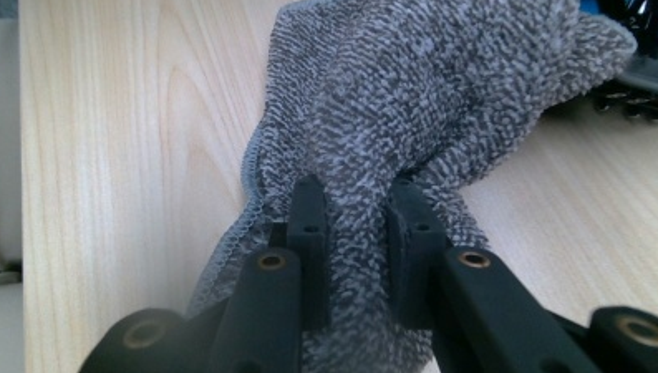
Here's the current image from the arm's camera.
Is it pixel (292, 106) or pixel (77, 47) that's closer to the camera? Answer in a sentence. Pretty sure it's pixel (292, 106).
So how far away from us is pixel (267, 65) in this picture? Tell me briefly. Estimated at 154 mm.
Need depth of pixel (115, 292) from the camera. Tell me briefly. 127 mm from the camera.
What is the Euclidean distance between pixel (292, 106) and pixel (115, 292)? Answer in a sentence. They're about 93 mm apart.
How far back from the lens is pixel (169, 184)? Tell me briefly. Estimated at 141 mm.
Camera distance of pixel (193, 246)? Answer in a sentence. The depth is 132 mm.
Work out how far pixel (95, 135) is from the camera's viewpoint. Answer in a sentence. It's roughly 149 mm from the lens.
